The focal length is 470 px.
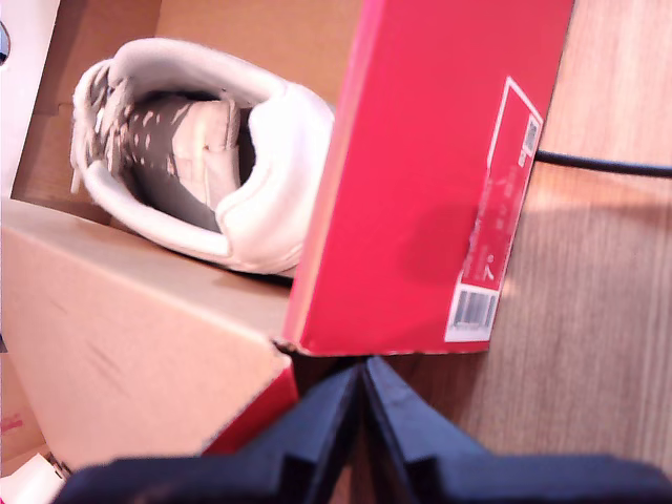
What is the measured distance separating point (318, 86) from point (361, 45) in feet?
0.584

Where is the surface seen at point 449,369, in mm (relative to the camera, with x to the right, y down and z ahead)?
(43, 45, 199)

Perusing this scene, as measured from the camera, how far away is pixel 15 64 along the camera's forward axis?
0.314 metres

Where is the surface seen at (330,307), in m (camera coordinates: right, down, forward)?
(-0.004, 0.010, 0.103)

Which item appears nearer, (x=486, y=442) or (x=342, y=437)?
(x=342, y=437)

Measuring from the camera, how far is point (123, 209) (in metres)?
0.187

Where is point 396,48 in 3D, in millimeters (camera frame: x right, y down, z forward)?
(10, -46, 104)

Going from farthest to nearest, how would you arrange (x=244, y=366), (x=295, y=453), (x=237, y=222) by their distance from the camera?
(x=237, y=222) → (x=244, y=366) → (x=295, y=453)

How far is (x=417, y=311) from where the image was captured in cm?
13.4

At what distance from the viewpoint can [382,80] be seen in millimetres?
102

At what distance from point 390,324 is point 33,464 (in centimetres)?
33.3

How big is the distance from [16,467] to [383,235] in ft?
1.175

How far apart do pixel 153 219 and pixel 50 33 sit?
0.236m

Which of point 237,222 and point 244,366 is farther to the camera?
point 237,222

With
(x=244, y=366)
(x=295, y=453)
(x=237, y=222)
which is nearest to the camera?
(x=295, y=453)

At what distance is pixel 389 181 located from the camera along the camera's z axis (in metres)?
0.111

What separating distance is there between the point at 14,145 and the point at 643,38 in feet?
1.213

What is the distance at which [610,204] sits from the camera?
0.174 m

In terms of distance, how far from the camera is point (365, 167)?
0.342 feet

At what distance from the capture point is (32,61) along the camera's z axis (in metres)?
0.320

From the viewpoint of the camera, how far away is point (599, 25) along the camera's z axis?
0.612 feet

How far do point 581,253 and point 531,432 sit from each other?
6.8cm

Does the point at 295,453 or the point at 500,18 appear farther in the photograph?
the point at 500,18
